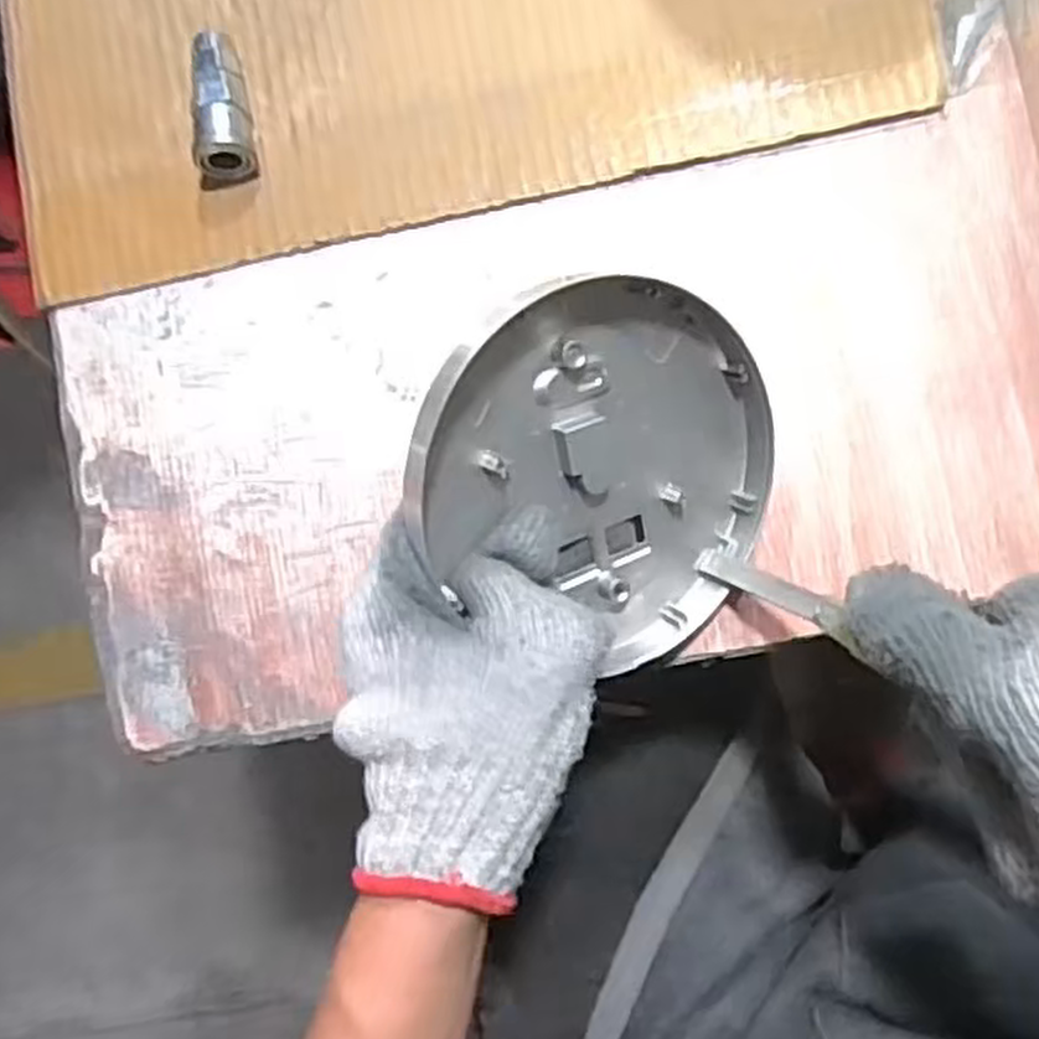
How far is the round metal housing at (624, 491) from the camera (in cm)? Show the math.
Edge pixels: (603, 275), (603, 679)
Real span ≈ 14.2 cm
Span in the image = 679 - 275 = 404 px
Focal length ≈ 980 px
Distance = focal length * real span / span in the image = 980 * 14.2 / 404 = 34.4 cm
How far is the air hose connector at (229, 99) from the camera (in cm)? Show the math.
Edge pixels: (209, 30), (229, 186)
Real span ≈ 6.4 cm
Span in the image = sqrt((229 - 209)^2 + (186 - 30)^2) = 157 px
Distance = focal length * real span / span in the image = 980 * 6.4 / 157 = 39.9 cm
